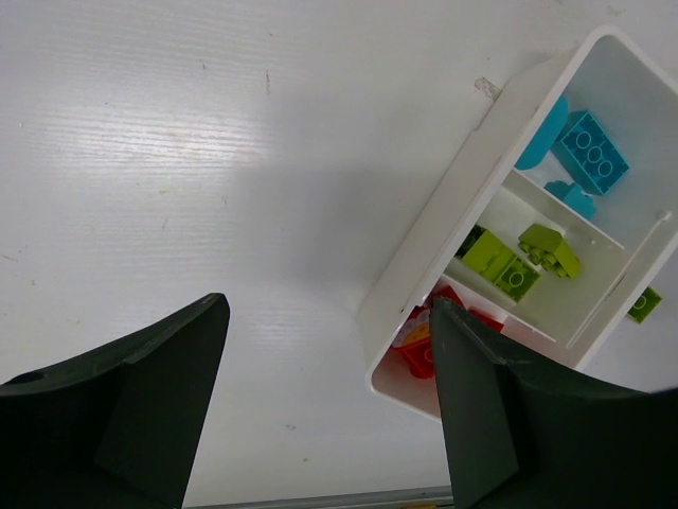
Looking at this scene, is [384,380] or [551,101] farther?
[384,380]

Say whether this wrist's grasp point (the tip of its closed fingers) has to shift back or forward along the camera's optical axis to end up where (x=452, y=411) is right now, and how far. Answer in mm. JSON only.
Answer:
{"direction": "back", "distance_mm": 37}

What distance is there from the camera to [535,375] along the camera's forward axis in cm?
7.7

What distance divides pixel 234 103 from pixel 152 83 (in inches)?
2.29

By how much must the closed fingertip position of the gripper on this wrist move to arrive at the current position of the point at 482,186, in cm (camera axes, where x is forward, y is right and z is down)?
(11.3, 9.7, -6.2)

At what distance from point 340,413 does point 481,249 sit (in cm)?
19.7

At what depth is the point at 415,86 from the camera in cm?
31.8

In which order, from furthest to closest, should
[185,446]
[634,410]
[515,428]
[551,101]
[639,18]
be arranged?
1. [639,18]
2. [551,101]
3. [185,446]
4. [515,428]
5. [634,410]

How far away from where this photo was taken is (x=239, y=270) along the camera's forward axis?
337 millimetres

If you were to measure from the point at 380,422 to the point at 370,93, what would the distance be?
29.3 cm

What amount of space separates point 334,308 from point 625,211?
0.245 meters

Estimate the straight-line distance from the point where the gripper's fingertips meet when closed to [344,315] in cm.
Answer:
21.4

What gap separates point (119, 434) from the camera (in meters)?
0.081

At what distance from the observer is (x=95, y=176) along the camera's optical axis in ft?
0.995

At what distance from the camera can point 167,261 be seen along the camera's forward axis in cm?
32.7

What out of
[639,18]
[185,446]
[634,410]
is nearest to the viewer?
[634,410]

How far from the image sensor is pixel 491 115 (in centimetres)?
32.0

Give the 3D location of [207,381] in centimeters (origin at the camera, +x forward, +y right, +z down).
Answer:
(12.9, -4.1, 3.8)

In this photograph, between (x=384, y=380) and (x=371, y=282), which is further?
(x=371, y=282)

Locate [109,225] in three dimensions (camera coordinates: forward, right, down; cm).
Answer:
(31.4, -17.4, -2.5)

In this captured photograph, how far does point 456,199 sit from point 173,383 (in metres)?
0.235

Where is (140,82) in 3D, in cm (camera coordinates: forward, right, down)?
(29.1, -14.0, -12.4)

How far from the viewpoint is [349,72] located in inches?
12.18

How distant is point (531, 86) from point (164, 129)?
0.257 m

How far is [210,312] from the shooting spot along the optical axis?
13.2 centimetres

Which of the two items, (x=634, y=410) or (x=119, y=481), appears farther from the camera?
(x=119, y=481)

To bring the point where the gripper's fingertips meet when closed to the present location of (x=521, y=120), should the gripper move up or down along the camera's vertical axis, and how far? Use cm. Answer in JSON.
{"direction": "up", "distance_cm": 10.3}
